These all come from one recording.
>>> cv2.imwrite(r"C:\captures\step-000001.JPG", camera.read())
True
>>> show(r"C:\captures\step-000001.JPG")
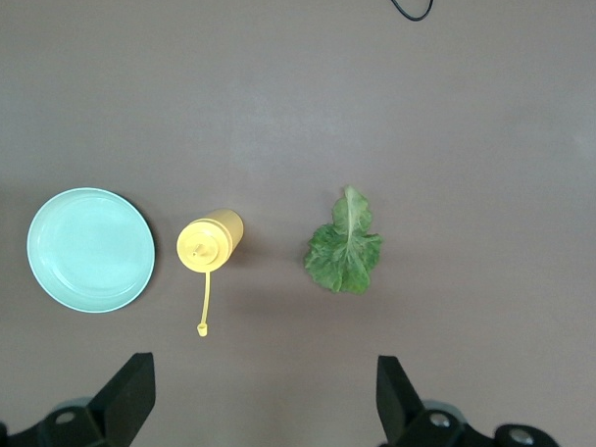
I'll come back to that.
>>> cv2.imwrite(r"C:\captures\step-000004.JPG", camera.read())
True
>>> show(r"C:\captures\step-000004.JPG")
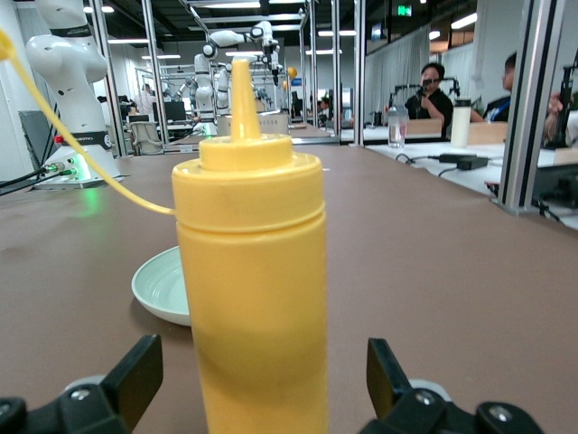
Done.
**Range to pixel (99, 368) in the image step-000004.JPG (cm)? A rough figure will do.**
Approximately 27cm

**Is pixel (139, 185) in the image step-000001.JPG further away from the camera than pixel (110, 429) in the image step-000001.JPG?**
Yep

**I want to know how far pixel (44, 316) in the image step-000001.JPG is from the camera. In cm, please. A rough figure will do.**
Approximately 62cm

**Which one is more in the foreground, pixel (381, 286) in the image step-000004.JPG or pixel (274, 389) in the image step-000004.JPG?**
Pixel (274, 389) in the image step-000004.JPG

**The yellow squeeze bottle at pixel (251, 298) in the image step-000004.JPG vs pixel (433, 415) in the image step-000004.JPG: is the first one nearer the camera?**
Nope

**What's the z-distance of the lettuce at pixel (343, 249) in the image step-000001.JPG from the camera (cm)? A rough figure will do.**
Approximately 59cm

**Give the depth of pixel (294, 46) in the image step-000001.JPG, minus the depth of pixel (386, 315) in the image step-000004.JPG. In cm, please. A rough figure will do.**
25cm

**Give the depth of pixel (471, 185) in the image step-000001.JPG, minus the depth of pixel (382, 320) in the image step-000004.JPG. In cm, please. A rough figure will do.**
29cm

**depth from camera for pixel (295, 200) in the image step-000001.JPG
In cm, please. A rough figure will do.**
Approximately 60cm

